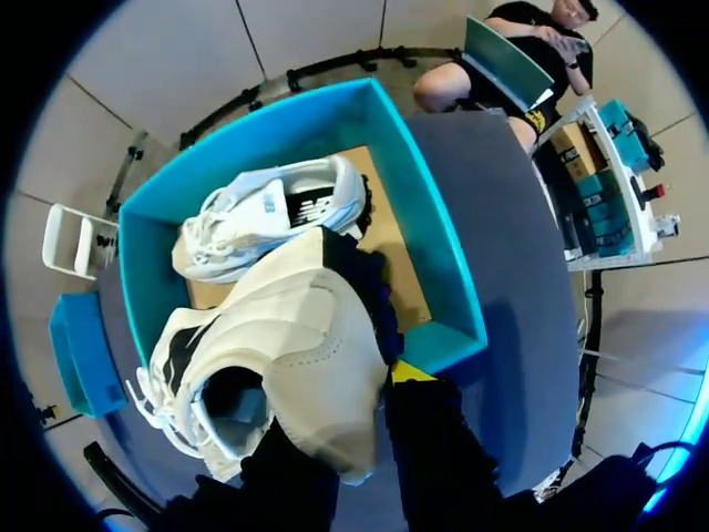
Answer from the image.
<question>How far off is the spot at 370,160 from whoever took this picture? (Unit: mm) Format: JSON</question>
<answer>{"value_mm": 322}</answer>
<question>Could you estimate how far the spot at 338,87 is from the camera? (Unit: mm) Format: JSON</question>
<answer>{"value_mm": 186}</answer>
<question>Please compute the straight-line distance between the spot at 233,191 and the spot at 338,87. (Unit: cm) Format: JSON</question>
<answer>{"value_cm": 15.9}</answer>
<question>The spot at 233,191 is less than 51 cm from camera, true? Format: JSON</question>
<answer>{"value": true}</answer>
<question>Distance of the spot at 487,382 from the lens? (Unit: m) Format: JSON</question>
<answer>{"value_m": 0.322}</answer>
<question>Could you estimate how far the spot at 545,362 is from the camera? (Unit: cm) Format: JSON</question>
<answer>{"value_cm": 33.0}</answer>
